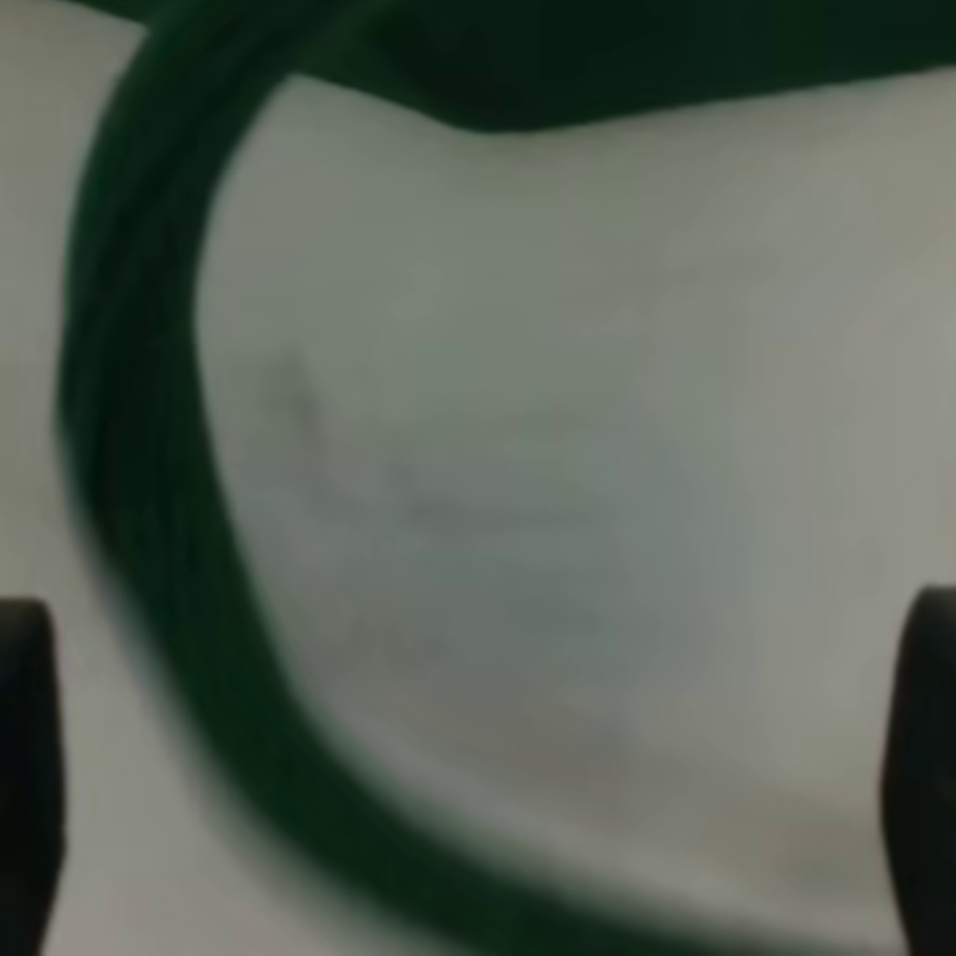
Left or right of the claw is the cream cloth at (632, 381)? right
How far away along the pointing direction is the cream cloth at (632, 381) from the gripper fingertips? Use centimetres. 13.1
